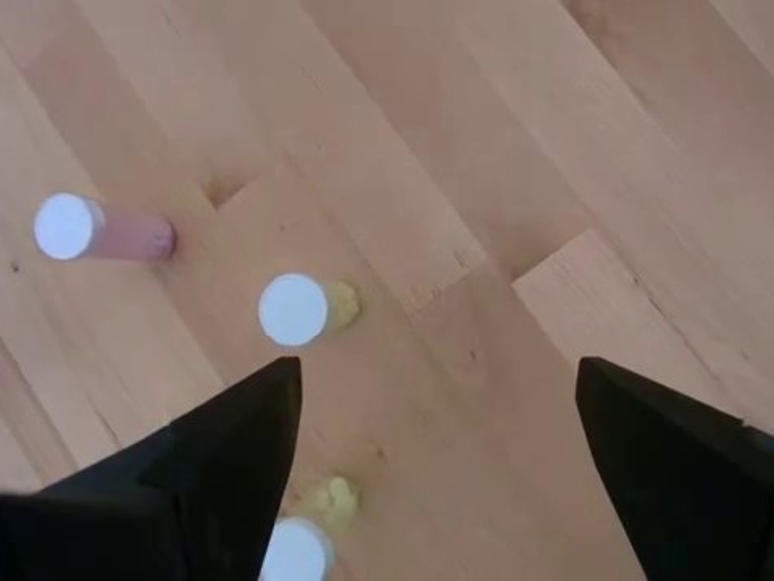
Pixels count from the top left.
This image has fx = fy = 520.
> Is the round white cap @ <294, 300> inside 2 in of the manipulator's finger tips? Answer in JSON.
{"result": false}
